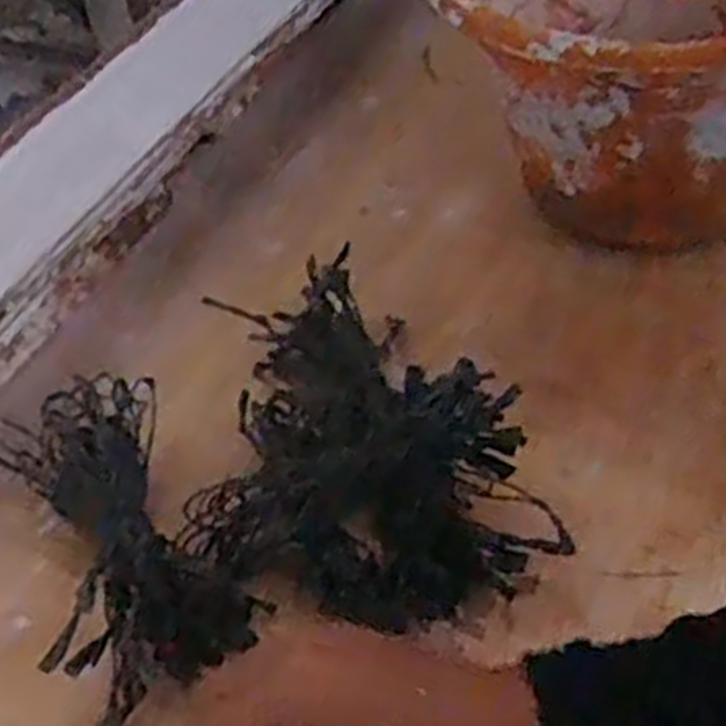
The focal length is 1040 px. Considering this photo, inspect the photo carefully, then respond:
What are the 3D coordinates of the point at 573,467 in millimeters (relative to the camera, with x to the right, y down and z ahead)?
(104, 52, 513)

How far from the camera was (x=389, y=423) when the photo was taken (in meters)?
0.480

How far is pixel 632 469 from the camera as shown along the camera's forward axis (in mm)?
506

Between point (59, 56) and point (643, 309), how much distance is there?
2027mm

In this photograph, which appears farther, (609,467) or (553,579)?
(609,467)

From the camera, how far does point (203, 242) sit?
0.672 meters

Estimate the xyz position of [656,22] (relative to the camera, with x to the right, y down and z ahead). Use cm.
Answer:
(19.2, -22.3, 66.0)

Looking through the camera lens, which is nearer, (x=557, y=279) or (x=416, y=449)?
(x=416, y=449)

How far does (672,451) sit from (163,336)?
294 mm

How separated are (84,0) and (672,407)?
172.1 centimetres

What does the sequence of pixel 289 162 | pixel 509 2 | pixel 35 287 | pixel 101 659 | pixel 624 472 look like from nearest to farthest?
pixel 101 659 → pixel 624 472 → pixel 35 287 → pixel 509 2 → pixel 289 162

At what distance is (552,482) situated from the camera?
0.505 m

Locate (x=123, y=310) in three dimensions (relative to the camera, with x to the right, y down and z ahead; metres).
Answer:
(-0.143, -0.032, 0.635)

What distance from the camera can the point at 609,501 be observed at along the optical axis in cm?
49.4

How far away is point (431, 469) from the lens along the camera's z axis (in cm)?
47.3

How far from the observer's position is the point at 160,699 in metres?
0.442

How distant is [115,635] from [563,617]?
0.623ft

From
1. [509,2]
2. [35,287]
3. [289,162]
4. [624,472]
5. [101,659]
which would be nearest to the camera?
[101,659]

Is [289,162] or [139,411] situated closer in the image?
[139,411]

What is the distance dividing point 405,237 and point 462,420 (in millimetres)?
200

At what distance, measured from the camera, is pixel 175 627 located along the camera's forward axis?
45.6cm

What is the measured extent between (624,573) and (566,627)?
0.118ft

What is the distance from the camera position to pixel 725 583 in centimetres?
45.3
